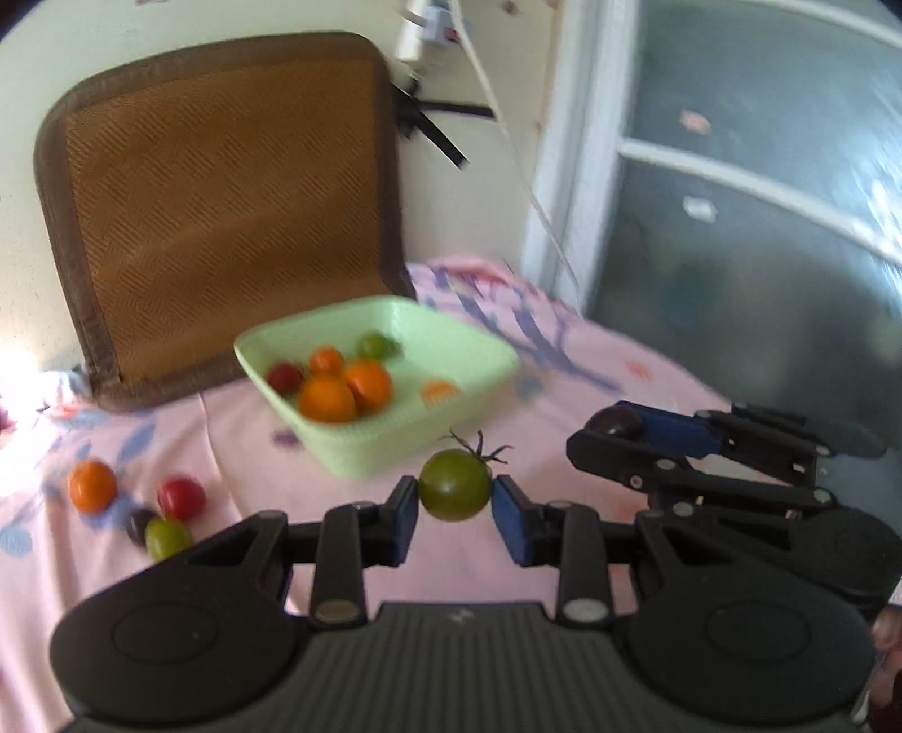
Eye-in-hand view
The green tomato seen at (454, 484) less wide than 0.01 m? Write 1 for yes and 0 for no.
0
Let me know the depth of the brown woven mat seen at (226, 215).
Roughly 0.335 m
Which lies at the greater depth: the green tomato seen at (454, 484) or the pale green bowl seen at (429, 435)?
The pale green bowl
